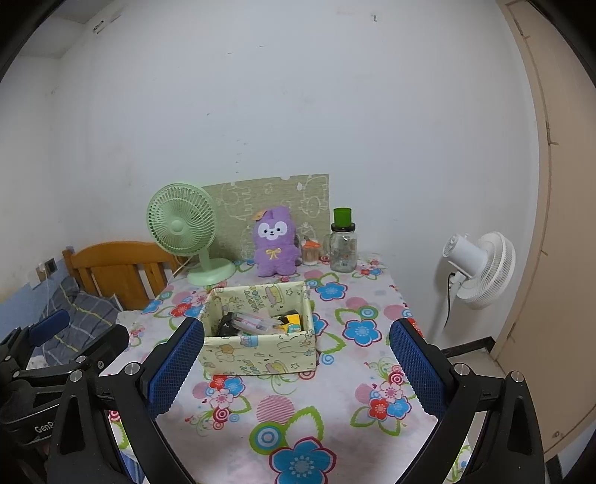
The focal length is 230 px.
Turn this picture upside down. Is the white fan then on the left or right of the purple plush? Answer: Left
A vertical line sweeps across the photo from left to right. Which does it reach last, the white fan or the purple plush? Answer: The white fan
